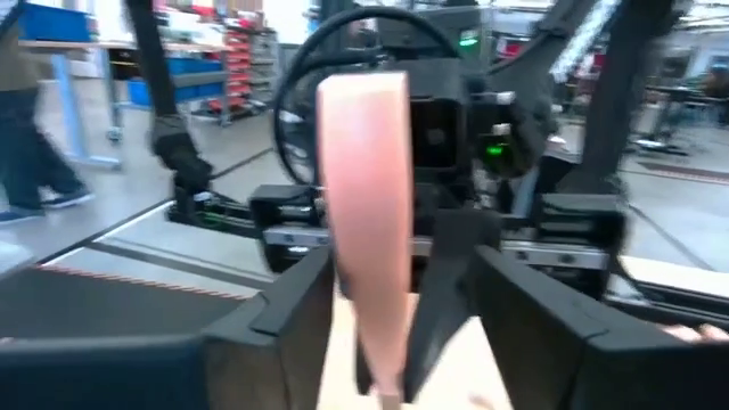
How much is the distance from the spot at pixel (427,366) to the spot at pixel (136,267), in cm? Number only. 216.0
Camera-wise, the spot at pixel (308,235) or the spot at pixel (240,152), which is closer? spot at pixel (308,235)
The spot at pixel (444,89) farther than the spot at pixel (427,366) by, in cm? Number only. 3.4
Estimate depth: the spot at pixel (351,377). Measure in cm. Number only. 35.9
How far does the spot at pixel (136,267) lie from the point of view of this shot, in cm? Number only. 190.6
